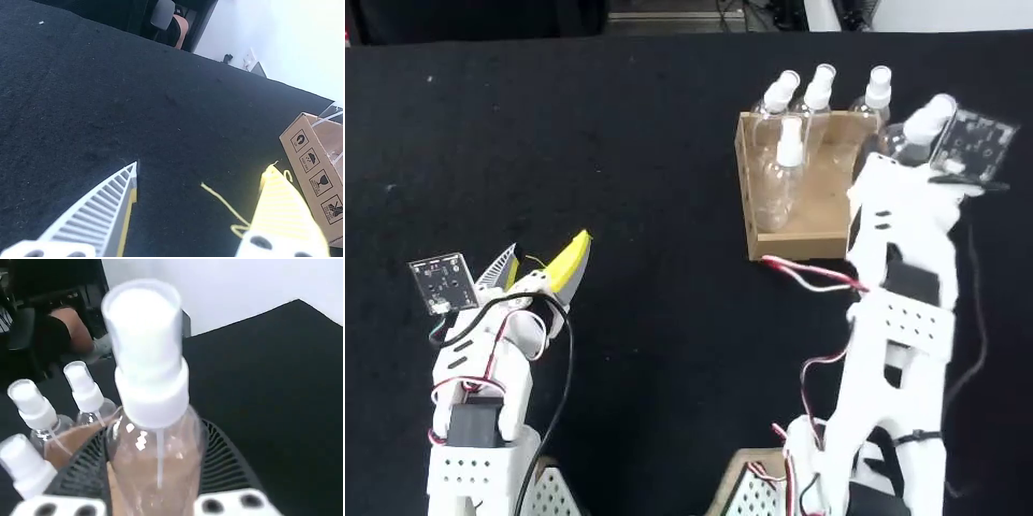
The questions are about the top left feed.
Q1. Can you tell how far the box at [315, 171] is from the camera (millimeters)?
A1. 284 millimetres

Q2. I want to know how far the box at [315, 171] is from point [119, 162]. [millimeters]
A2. 225 millimetres

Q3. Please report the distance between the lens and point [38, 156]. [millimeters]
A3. 222 millimetres

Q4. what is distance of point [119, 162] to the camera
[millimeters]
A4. 244 millimetres

